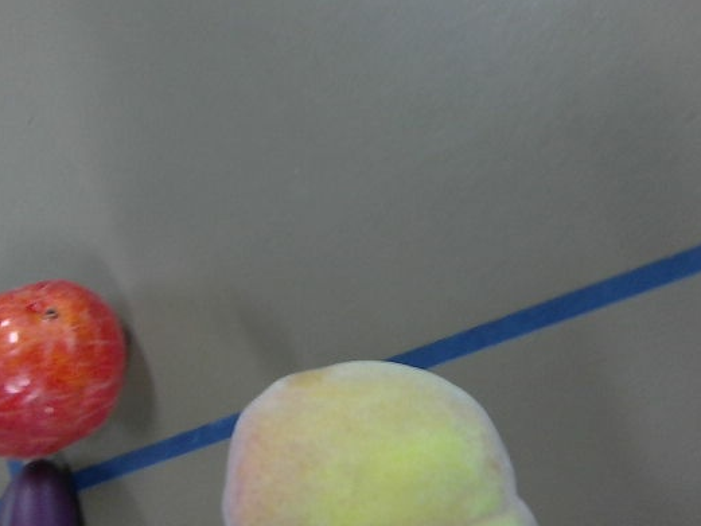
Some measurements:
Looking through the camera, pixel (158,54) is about 30.5 cm away.
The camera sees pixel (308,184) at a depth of 28.5 cm.
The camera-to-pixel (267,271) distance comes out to 29.2 cm.
